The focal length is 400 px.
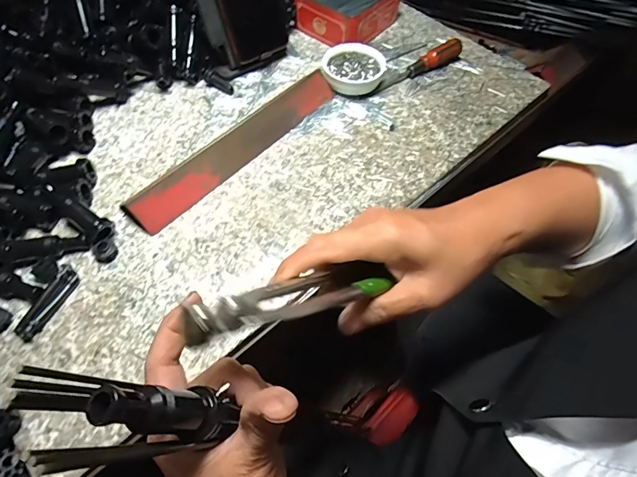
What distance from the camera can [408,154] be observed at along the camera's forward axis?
1.397 feet

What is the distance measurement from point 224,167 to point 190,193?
0.146ft

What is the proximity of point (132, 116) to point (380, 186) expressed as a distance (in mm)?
285

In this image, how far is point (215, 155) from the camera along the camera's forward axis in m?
0.392

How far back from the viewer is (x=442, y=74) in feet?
1.653

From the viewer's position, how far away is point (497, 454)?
0.717 ft

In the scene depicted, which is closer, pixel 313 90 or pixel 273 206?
pixel 273 206

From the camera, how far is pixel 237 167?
40.8cm

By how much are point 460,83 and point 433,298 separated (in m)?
0.362

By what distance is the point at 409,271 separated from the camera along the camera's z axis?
24.2cm

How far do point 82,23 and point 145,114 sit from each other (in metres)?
0.117

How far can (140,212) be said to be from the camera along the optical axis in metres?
0.353

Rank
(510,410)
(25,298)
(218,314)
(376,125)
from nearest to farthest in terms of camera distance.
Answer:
(218,314)
(510,410)
(25,298)
(376,125)

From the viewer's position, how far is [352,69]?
0.482 meters

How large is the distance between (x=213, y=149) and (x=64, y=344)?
212mm

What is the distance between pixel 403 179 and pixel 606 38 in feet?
1.208

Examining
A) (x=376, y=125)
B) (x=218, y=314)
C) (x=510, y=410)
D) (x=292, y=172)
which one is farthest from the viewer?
(x=376, y=125)

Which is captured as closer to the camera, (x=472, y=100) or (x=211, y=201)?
(x=211, y=201)

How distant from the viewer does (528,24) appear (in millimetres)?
558

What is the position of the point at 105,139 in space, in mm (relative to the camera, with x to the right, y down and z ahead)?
(-226, -104, 420)

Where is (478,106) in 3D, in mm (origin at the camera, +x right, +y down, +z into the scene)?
(190, -157, 473)

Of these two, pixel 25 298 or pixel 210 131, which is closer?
pixel 25 298

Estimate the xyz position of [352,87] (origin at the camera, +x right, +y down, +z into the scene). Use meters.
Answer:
(0.039, -0.175, 0.459)
